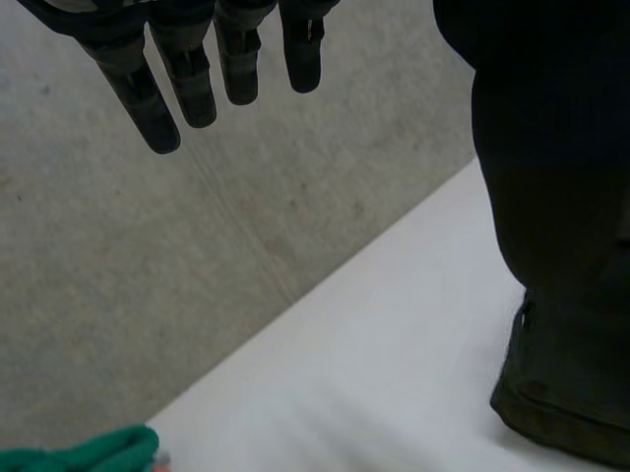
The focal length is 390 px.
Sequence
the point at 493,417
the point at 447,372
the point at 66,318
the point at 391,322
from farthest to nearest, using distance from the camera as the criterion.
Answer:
the point at 66,318 > the point at 391,322 > the point at 447,372 > the point at 493,417

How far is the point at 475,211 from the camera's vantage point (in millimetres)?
609

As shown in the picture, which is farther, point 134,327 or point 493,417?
point 134,327

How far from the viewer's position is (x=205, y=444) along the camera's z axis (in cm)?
44.1

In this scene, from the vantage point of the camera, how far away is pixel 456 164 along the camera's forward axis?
2.889ft

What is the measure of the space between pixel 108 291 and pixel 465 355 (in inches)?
19.93

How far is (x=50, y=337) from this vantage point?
54.8 cm

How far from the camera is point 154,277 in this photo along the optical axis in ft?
1.995

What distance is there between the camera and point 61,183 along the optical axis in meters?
0.557

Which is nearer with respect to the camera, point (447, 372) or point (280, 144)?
point (447, 372)

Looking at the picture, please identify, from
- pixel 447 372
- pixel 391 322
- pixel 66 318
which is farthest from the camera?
pixel 66 318

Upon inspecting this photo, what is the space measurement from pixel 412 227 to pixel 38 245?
59.7cm

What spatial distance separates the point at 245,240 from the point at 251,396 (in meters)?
0.277

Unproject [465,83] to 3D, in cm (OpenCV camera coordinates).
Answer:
(34.8, -36.6, 89.7)

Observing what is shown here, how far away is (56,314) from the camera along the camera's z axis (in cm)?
55.1

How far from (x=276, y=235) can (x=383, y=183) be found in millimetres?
257

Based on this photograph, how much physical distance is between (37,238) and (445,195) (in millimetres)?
705

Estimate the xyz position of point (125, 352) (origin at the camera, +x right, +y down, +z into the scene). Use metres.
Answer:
(-0.292, 0.174, 0.589)

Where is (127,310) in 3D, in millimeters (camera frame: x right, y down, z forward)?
(-290, 109, 591)

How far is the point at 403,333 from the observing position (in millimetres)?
418

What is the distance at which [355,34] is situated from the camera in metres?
0.773

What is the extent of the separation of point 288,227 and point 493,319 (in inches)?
16.52

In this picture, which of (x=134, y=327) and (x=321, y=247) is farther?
(x=321, y=247)
